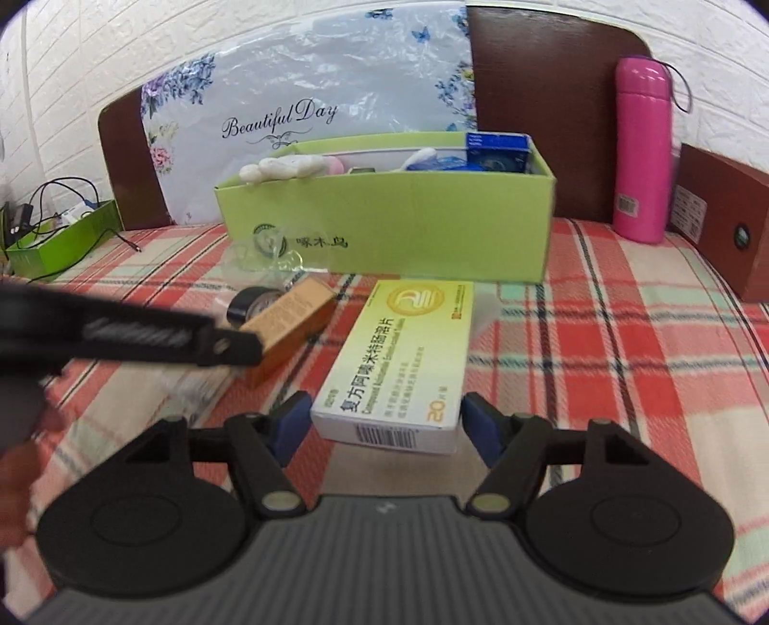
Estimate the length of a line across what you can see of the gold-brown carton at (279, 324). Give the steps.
Physical size ~ 3.4 cm
Opposite edges: (265, 308), (299, 347)
Apparent size = sqrt((299 - 265)**2 + (347 - 308)**2) = 52 px
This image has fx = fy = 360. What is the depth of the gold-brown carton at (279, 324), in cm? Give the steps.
Depth = focal length * physical size / apparent size = 360 * 3.4 / 52 = 23.5 cm
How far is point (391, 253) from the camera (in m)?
0.280
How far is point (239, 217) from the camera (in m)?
0.292
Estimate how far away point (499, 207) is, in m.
0.233
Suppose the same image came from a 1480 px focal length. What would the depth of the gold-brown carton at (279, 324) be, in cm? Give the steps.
Depth = focal length * physical size / apparent size = 1480 * 3.4 / 52 = 96.8 cm
